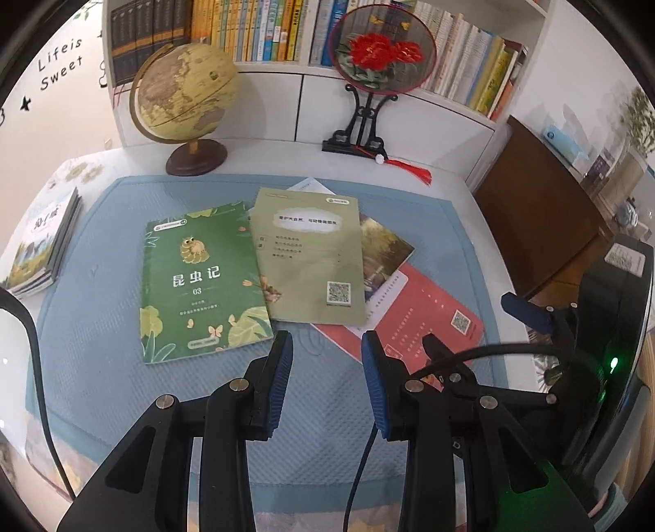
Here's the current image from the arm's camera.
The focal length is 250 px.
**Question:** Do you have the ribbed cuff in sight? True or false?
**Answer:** false

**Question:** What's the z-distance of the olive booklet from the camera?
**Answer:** 12.8 inches

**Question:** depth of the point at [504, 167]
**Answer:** 18.8 inches

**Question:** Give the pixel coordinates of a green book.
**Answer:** [197, 282]

